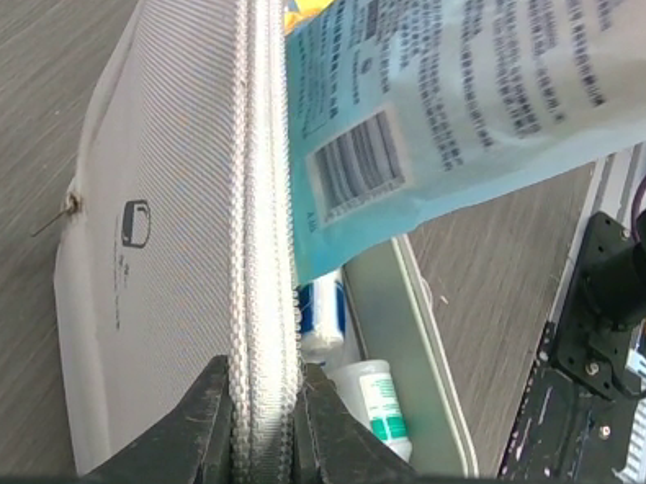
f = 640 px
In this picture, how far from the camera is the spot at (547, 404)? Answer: 54.4 cm.
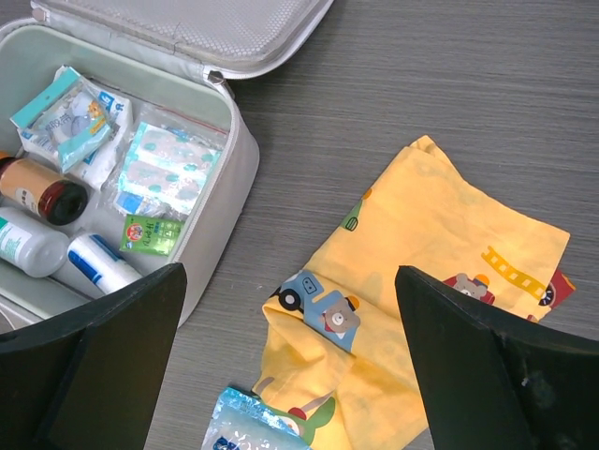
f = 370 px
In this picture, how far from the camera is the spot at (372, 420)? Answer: 28.4 cm.
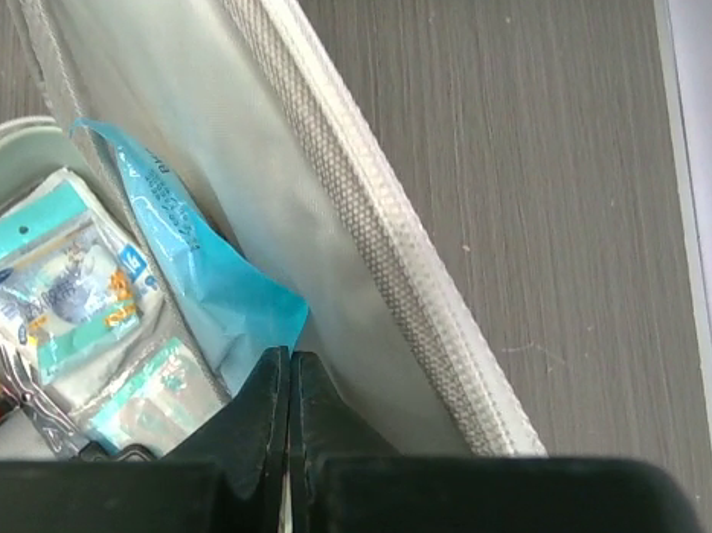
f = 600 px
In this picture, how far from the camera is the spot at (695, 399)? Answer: 50.7 cm.
